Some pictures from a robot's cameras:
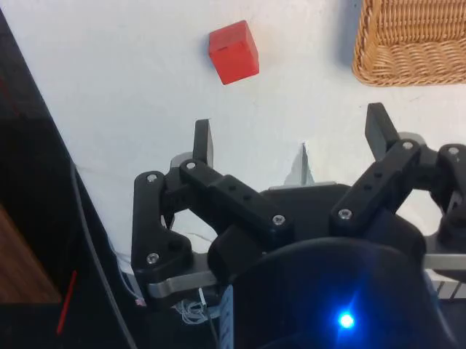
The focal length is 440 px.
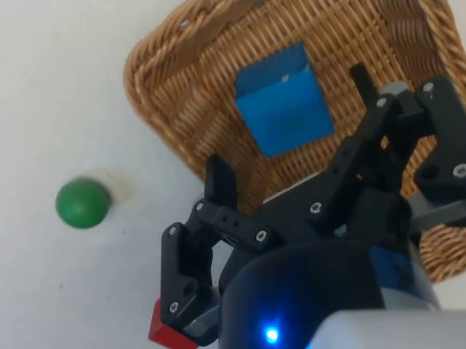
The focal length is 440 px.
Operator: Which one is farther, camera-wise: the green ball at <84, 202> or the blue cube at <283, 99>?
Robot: the green ball
